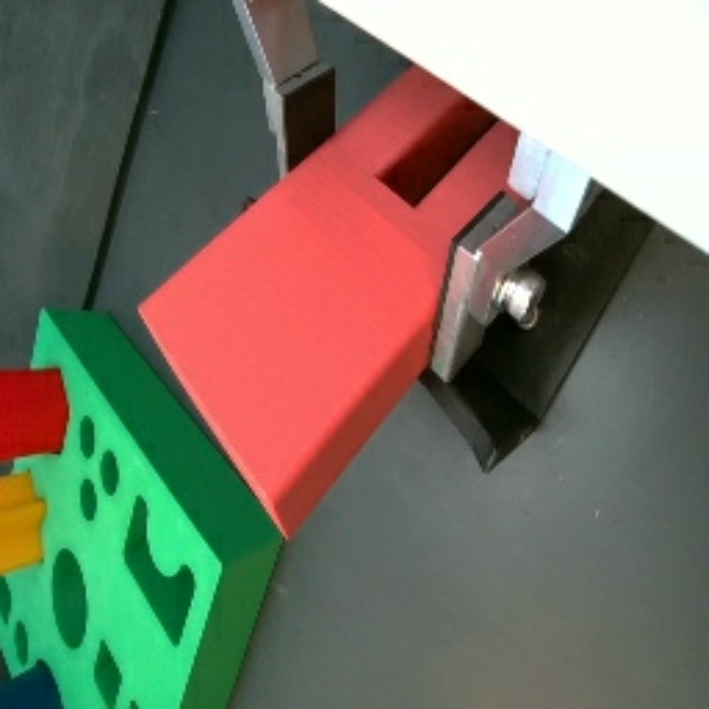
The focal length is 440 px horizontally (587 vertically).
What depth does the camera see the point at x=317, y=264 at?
13.6 centimeters
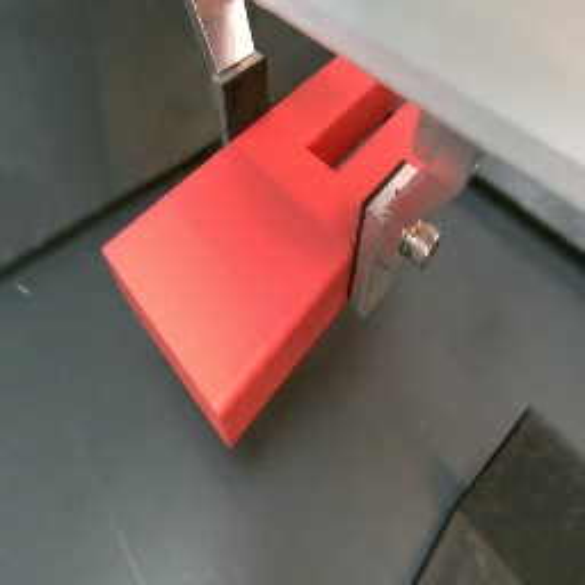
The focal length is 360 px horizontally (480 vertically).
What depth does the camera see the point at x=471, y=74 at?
6.0 centimeters
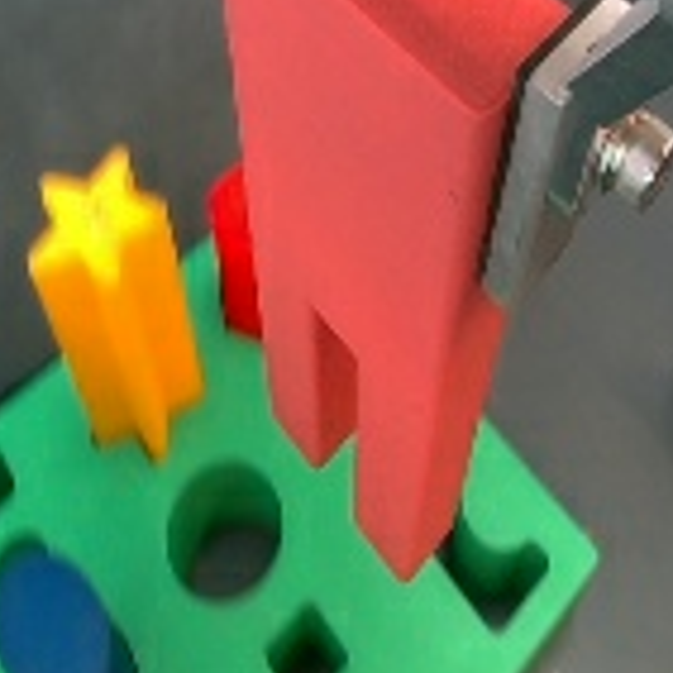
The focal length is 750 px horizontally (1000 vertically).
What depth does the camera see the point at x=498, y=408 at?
42.6 centimeters
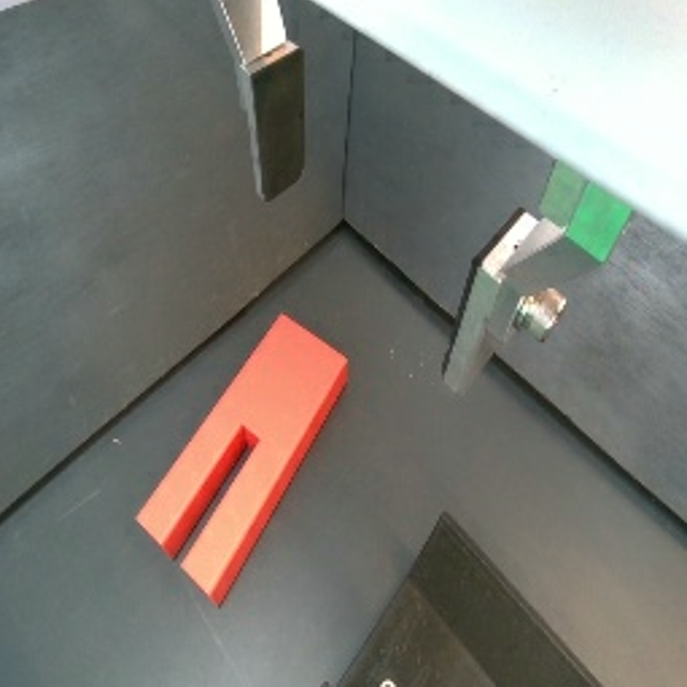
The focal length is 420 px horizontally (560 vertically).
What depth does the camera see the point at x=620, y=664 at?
25.0 centimeters
